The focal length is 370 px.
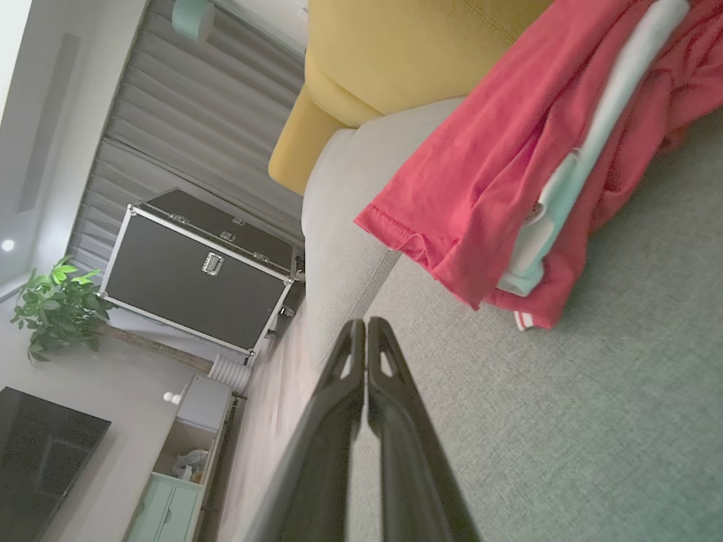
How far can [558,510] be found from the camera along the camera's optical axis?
0.443 ft

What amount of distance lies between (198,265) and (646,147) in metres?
2.741

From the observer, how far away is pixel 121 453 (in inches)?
95.07

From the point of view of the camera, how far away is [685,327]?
0.129 metres

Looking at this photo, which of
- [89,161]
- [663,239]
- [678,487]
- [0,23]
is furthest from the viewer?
[89,161]

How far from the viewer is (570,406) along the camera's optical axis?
0.497ft

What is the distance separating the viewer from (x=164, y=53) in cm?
313.2

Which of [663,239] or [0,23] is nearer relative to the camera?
[663,239]

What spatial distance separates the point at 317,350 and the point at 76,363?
3.180 m

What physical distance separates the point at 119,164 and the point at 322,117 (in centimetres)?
201.8

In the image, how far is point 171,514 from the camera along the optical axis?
76.31 inches

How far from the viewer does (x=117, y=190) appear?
3.398m

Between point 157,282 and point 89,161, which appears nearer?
point 157,282

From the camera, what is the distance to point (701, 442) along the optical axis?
0.109 m

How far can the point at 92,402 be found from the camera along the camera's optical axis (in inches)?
104.26

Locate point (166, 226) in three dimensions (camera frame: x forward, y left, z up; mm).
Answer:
(2480, 1287, 294)

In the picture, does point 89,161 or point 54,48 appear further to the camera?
point 89,161

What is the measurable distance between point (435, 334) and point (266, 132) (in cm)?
350.3

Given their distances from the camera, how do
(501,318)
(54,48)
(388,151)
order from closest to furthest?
(501,318), (388,151), (54,48)

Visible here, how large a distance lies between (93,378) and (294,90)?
9.507 ft

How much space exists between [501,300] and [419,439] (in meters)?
0.129

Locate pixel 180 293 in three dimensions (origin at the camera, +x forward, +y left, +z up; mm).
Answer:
(2636, 1290, -165)

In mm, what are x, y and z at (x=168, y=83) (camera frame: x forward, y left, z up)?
(3196, 1615, 1569)
